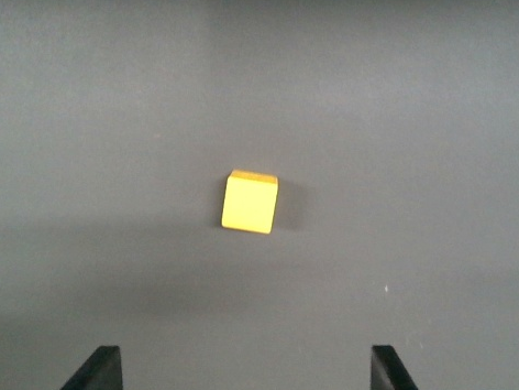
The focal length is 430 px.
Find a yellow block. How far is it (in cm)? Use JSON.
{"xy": [252, 192], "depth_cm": 41.9}
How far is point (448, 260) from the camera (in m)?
0.48
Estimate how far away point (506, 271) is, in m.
0.49
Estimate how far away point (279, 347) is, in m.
0.51
